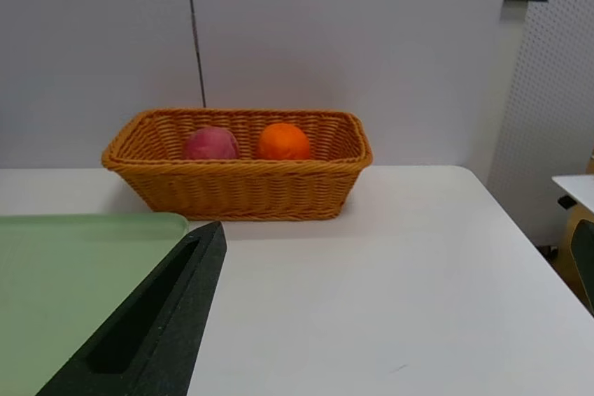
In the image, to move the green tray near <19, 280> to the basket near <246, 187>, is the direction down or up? Up
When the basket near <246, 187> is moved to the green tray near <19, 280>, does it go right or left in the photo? Left
